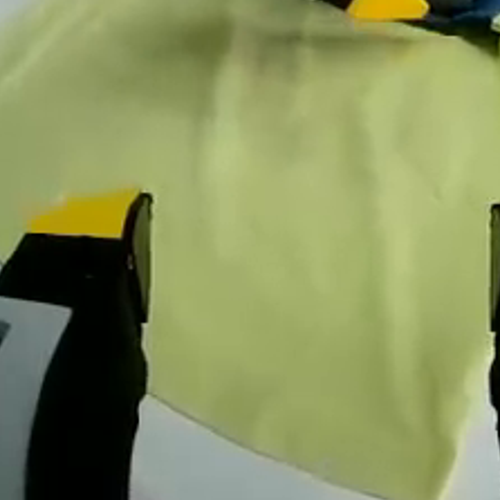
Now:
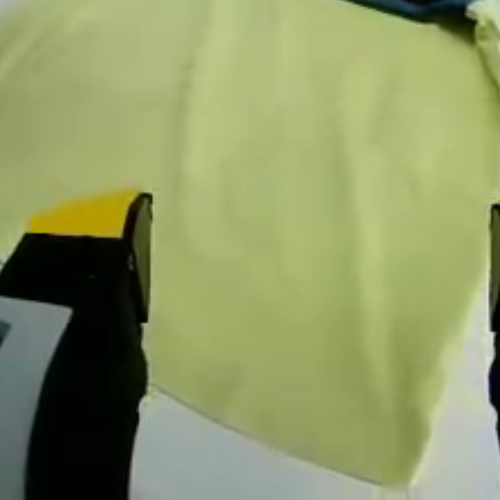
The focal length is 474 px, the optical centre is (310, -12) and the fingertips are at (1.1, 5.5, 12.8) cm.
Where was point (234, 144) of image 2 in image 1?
[255, 153]
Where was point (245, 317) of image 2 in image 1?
[268, 332]
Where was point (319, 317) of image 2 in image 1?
[343, 332]
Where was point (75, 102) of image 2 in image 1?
[91, 106]
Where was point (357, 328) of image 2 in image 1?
[383, 344]
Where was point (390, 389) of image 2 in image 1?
[417, 409]
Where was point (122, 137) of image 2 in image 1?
[139, 144]
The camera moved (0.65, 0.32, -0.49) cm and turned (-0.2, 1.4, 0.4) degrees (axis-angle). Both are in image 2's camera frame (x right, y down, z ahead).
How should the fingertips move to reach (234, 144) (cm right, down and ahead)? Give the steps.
Match in image 1: (255, 153)
Lens distortion: too large to triangulate
Estimated depth ≈ 21.6 cm
Right of the camera ≈ -3.6 cm
Down from the camera ≈ 7.5 cm
From the fingertips = (right, down, depth) − fingertips = (-3.6, 7.5, 21.6) − (1.1, 5.5, 12.8) = (-4.7, 2.0, 8.8) cm
Would the fingertips close on that exact spot? no
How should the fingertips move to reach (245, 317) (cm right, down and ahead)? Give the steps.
Match in image 1: (268, 332)
Lens distortion: too large to triangulate
Estimated depth ≈ 14.6 cm
Right of the camera ≈ -2.4 cm
Down from the camera ≈ 12.4 cm
From the fingertips = (right, down, depth) − fingertips = (-2.4, 12.4, 14.6) − (1.1, 5.5, 12.8) = (-3.5, 6.9, 1.8) cm
Would the fingertips close on that exact spot? no
